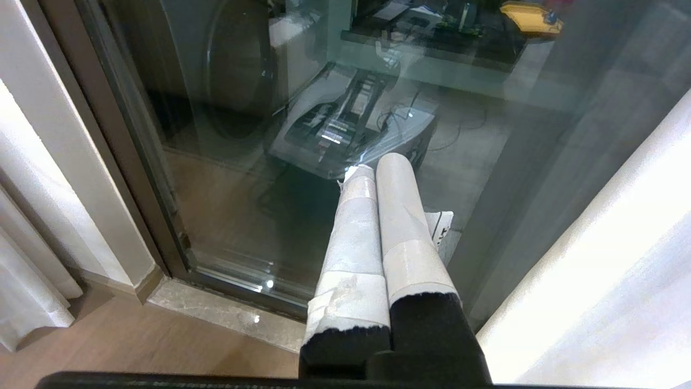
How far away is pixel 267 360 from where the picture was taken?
0.88 m

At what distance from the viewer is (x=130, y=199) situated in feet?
2.75

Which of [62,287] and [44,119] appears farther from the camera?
[62,287]

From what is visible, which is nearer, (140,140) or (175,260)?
(140,140)

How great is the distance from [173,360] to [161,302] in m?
0.18

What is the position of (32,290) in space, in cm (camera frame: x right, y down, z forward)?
(-77.1, 23.1, 84.5)

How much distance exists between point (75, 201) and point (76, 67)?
0.980 ft

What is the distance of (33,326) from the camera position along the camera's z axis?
91.5cm

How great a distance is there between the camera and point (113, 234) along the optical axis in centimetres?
85.1

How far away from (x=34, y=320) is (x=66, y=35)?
2.514 ft

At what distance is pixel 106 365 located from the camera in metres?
0.88

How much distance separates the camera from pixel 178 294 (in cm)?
101.6

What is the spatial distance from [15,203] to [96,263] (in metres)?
0.24

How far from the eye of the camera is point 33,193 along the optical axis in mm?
768

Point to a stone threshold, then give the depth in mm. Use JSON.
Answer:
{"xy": [226, 316], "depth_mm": 963}

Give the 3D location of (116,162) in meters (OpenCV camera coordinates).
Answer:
(-0.511, -0.077, 0.769)

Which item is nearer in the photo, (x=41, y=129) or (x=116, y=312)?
(x=41, y=129)

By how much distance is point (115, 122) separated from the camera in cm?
67.6
